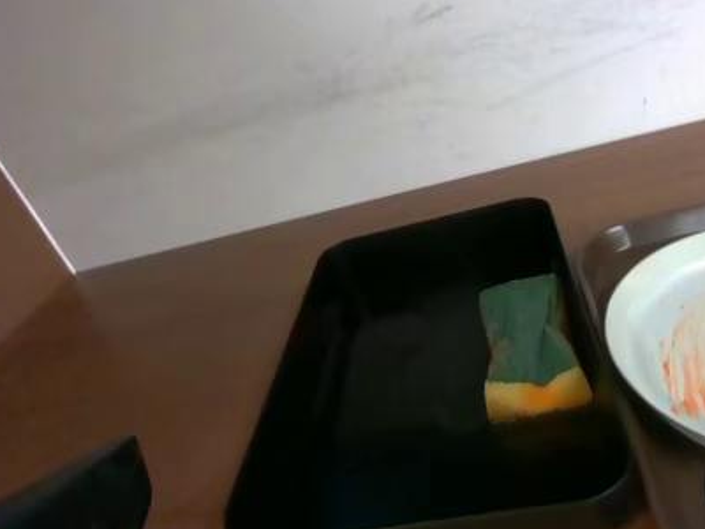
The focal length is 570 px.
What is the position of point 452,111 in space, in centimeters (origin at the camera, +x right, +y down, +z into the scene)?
(10.2, -15.5, 57.2)

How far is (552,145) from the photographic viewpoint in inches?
22.49

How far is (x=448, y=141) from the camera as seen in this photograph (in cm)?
58.9

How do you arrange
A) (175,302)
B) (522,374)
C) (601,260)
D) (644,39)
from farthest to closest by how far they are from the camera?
1. (175,302)
2. (644,39)
3. (601,260)
4. (522,374)

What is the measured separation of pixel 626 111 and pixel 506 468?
413 mm

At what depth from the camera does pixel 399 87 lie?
1.865 ft

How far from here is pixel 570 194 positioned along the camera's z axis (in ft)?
1.625

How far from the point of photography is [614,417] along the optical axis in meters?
0.262

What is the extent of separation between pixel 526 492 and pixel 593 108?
41.5 centimetres

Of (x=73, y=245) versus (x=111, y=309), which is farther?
(x=73, y=245)

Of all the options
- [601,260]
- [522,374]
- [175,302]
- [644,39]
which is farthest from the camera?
[175,302]

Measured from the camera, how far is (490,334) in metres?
0.334

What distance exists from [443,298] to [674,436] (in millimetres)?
202

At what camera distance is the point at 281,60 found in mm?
576

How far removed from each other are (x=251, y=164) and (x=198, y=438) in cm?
33.1

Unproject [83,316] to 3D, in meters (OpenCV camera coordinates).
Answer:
(-0.275, 0.054, 0.635)

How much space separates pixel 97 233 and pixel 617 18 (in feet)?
2.023

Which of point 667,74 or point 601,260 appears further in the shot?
point 667,74

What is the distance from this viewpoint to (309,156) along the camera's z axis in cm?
62.3

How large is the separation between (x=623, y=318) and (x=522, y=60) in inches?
12.60

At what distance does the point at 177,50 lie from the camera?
0.589 meters

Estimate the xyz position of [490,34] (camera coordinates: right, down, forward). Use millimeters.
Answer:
(132, -218, 527)

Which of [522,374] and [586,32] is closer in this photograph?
[522,374]
